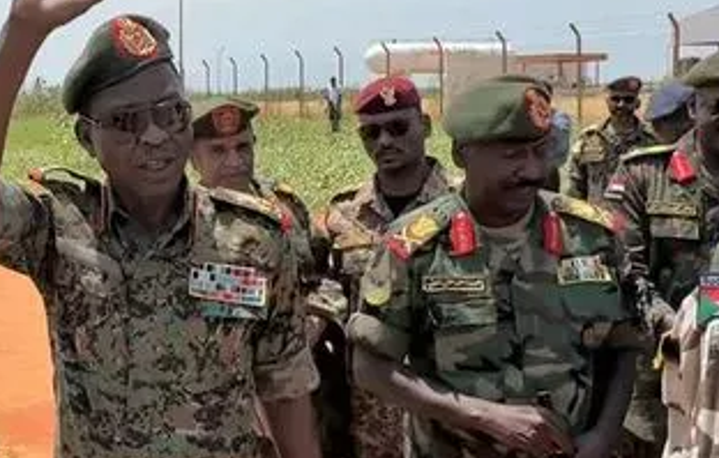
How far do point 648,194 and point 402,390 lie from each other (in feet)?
5.15

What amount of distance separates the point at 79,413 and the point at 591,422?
4.34 feet

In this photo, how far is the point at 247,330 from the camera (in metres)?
2.61

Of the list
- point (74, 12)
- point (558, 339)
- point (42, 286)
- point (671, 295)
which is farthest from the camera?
point (671, 295)

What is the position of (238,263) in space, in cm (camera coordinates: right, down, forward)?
(-26, 8, 260)

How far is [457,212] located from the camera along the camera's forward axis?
10.5ft

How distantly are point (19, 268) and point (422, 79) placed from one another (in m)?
45.5

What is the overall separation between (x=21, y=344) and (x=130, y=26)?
280 inches

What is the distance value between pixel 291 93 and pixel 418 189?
47.1 metres

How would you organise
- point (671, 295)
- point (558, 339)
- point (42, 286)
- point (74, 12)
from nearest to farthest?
point (74, 12)
point (42, 286)
point (558, 339)
point (671, 295)

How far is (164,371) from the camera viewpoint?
251cm

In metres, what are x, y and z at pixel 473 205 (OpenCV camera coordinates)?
(0.30, -0.06, 3.21)

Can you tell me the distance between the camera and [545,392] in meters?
3.04

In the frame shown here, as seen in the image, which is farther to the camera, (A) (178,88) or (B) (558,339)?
(B) (558,339)

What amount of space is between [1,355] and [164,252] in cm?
675

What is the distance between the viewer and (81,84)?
2.47m

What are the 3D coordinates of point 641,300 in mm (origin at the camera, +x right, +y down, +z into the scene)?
(750, 192, 3262)

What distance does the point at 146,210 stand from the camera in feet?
8.50

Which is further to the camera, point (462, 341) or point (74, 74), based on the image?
point (462, 341)

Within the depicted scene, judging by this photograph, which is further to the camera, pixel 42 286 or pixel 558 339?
pixel 558 339

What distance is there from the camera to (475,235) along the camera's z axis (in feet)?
10.3

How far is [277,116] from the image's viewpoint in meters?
39.4

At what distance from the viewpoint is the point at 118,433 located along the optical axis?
8.22 ft
